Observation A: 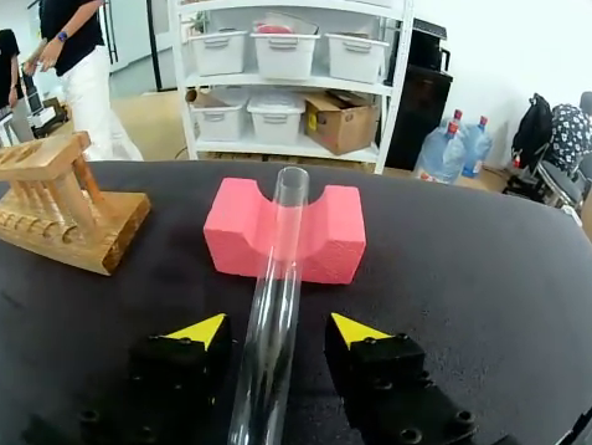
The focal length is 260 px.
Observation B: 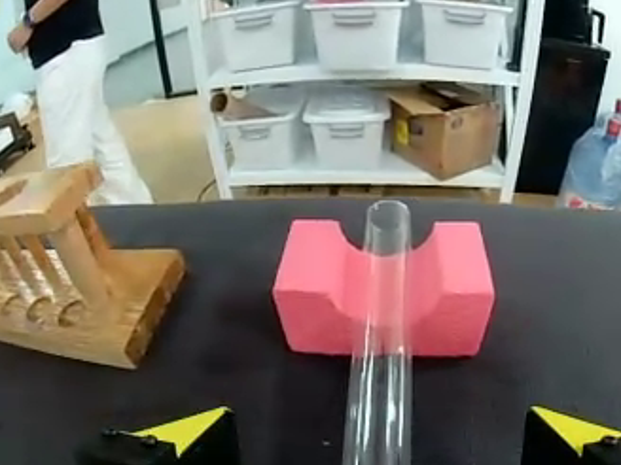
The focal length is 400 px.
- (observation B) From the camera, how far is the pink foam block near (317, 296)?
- I'd estimate 14.2 cm.
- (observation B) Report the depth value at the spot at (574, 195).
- Roughly 124.5 cm.
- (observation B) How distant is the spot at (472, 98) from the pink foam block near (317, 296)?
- ~141.6 cm
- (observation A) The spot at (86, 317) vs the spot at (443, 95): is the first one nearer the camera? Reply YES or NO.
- YES
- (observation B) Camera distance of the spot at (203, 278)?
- Somewhere near 20.7 cm.
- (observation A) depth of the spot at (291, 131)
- I'd estimate 136.7 cm.
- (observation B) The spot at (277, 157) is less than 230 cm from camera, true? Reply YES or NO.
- YES
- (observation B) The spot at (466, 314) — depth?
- It's 13.5 cm away.
